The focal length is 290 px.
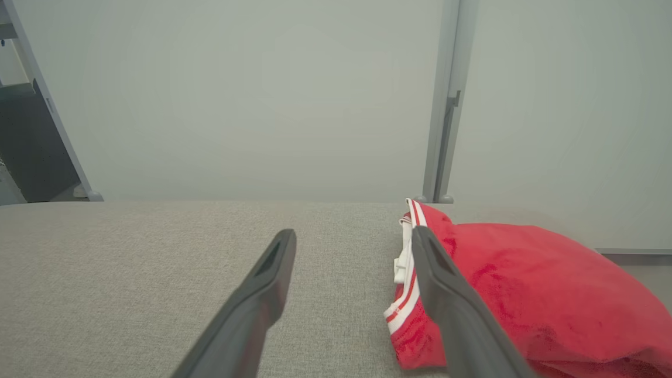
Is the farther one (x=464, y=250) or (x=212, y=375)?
(x=464, y=250)

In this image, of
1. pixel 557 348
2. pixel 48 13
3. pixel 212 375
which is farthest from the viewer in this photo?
pixel 48 13

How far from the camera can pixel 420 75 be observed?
623 mm

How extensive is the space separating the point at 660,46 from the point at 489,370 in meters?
0.85

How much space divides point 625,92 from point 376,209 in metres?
0.63

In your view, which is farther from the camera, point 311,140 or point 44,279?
point 311,140

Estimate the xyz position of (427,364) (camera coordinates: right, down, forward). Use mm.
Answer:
(65, 123, 201)

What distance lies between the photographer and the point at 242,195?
78.9cm

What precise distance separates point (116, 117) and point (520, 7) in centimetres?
92.8

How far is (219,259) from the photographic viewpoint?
0.33m

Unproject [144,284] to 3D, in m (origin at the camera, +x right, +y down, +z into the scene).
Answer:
(-0.195, 0.097, 0.302)

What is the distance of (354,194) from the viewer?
0.77 m

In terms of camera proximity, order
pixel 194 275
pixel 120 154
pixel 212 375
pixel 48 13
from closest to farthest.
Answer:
pixel 212 375 < pixel 194 275 < pixel 48 13 < pixel 120 154

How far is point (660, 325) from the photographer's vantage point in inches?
6.39

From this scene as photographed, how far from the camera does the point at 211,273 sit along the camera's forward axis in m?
0.31

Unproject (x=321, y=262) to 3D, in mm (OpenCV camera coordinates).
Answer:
(-15, 80, 318)

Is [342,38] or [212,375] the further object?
[342,38]

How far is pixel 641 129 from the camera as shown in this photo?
60.2 centimetres

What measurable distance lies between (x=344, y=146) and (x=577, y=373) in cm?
59.2

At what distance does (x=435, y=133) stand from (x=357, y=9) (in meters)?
0.32

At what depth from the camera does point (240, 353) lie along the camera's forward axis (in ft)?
0.21

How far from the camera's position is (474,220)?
396 millimetres

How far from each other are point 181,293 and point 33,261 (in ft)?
0.75
